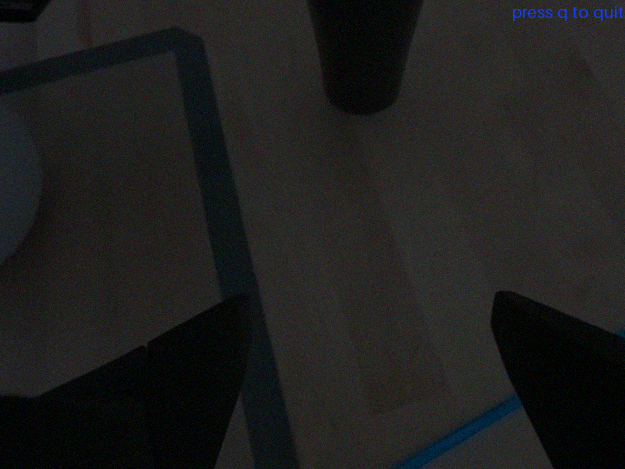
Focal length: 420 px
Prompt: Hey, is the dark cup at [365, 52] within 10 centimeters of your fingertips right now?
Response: no

